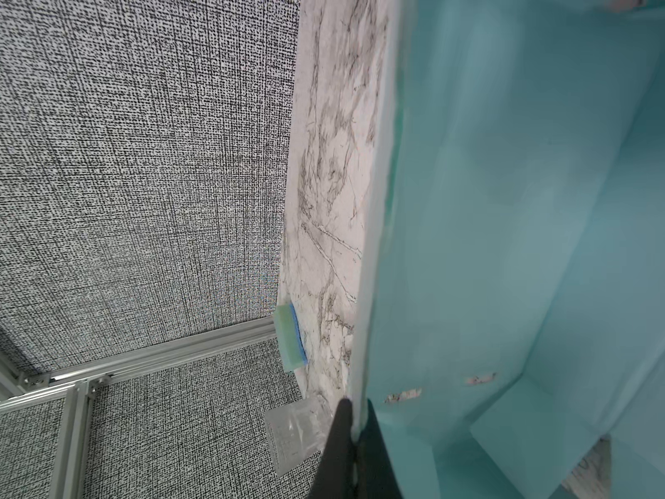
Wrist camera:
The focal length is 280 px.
Input: What's the distance from my viewpoint to point [579, 261]? Tell me briefly.
Output: Measured from the camera, point [579, 261] is 11.1 cm away.
Input: What's the distance from my viewpoint to point [654, 334]? Tell me briefly.
Output: Measured from the camera, point [654, 334] is 9.1 cm away.
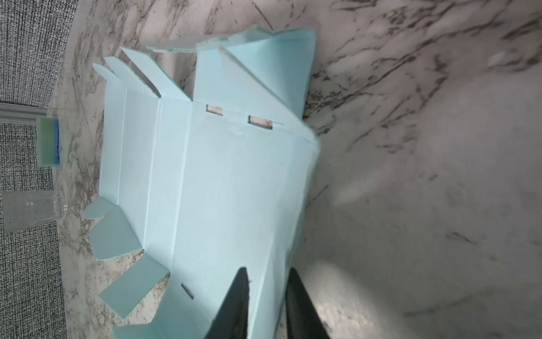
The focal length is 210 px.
Input: What's the distance from my viewpoint to point [241, 190]? Tell me briefly.
Output: Measured from the camera, point [241, 190] is 13.2 cm away.
Input: What's the distance from my viewpoint to point [477, 306]? Tell me briefly.
Output: Measured from the camera, point [477, 306] is 7.5 cm away.
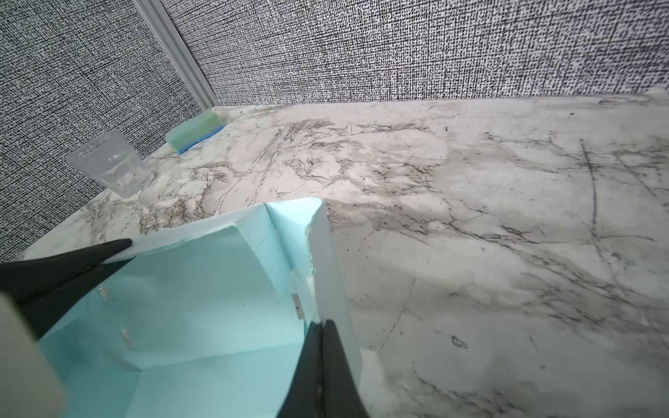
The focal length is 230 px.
Input: What's the distance from my viewpoint to point [591, 385]? Tell me briefly.
Output: Measured from the camera, point [591, 385] is 11.7 cm away.
Input: What's the distance from my viewpoint to point [400, 284]? Tell me briefly.
Output: Measured from the camera, point [400, 284] is 17.8 cm away.
